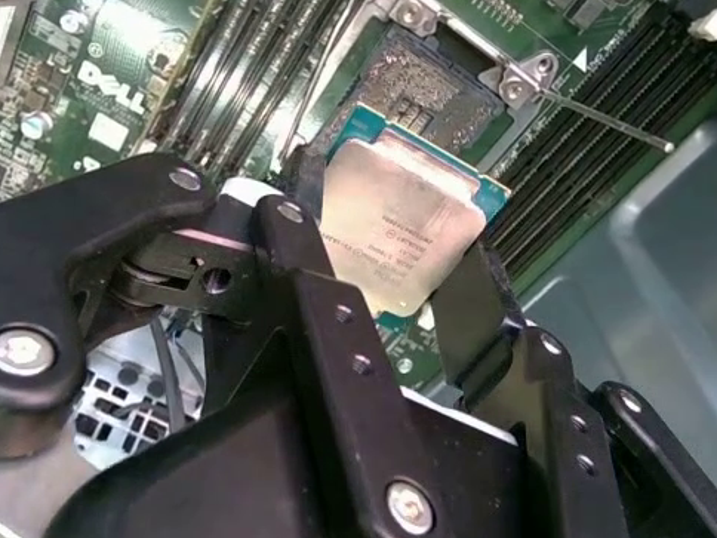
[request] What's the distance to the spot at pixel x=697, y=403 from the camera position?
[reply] ~17.0cm
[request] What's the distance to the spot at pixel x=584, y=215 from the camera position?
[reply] ~24.3cm
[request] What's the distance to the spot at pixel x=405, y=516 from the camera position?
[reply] ~6.1cm
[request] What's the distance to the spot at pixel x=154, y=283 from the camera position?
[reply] ~9.9cm
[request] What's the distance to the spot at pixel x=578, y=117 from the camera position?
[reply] ~21.8cm
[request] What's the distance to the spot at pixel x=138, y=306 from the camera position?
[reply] ~10.0cm
